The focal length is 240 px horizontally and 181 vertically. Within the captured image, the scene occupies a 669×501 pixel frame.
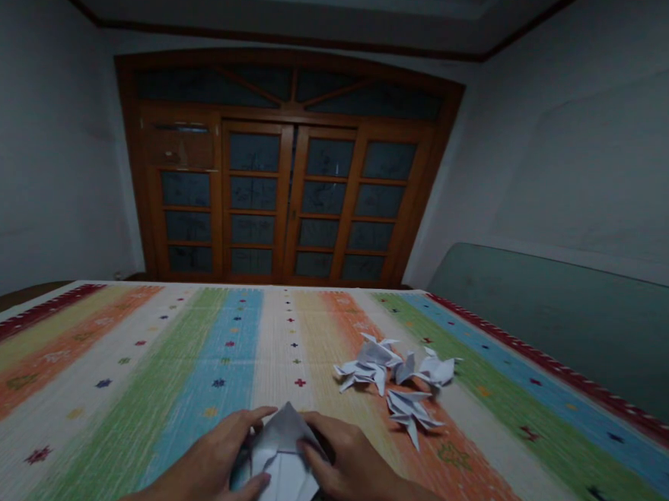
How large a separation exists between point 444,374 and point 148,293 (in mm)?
857

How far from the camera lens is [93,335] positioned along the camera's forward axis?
443 millimetres

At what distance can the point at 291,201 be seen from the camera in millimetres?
2125

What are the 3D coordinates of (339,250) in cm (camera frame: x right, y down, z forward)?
(2.7, 0.2, 246.0)

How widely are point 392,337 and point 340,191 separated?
1.892 m

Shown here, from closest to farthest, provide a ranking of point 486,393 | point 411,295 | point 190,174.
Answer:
point 486,393 < point 411,295 < point 190,174

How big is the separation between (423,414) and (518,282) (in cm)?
162.3

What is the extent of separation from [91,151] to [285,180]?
154.1 cm

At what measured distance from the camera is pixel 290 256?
7.698 feet

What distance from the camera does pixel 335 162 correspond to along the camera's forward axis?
2.149 m

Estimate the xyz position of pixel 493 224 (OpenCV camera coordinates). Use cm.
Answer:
(104.7, -22.6, 187.0)

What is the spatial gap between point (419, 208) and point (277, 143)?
147.9 centimetres

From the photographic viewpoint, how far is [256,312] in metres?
0.663

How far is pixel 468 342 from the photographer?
70.2 cm

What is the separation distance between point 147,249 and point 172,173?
3.356 ft

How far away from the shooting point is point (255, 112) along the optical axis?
172.2 centimetres

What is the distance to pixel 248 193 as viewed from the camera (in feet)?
6.646

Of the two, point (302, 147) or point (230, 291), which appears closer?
point (230, 291)

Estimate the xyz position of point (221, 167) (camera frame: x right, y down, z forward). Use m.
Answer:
(-0.949, -0.928, 1.875)

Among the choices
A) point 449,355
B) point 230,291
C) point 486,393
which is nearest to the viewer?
point 486,393

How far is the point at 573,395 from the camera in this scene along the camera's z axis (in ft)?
1.832

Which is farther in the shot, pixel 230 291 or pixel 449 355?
pixel 230 291

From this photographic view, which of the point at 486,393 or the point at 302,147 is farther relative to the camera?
the point at 302,147
